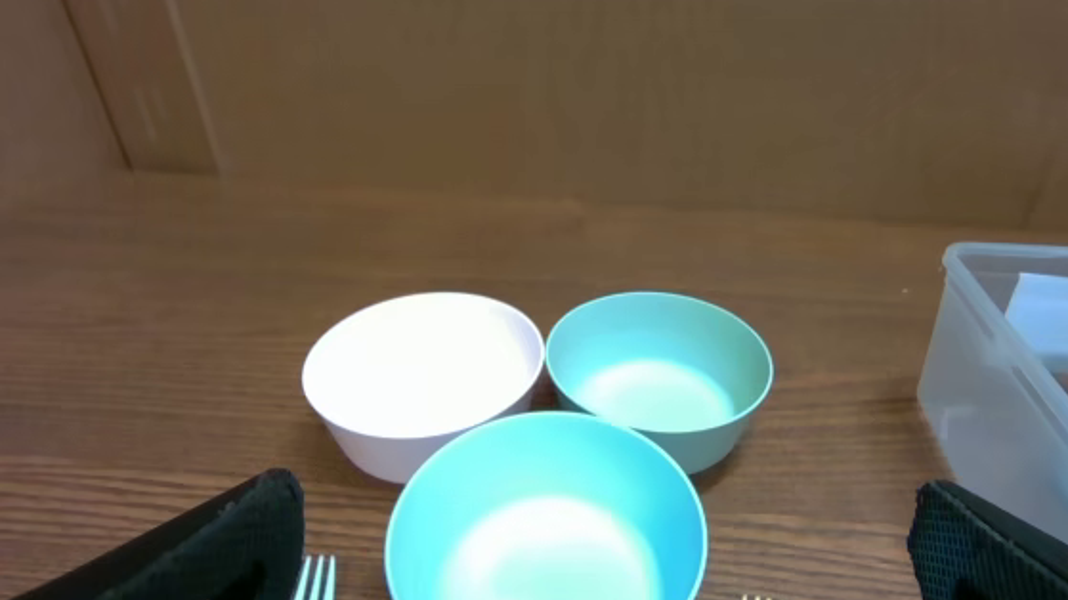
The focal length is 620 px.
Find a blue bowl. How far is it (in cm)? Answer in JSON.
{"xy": [545, 522], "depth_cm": 28.1}
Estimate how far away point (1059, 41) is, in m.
0.521
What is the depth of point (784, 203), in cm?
61.1
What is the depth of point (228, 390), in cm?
36.0
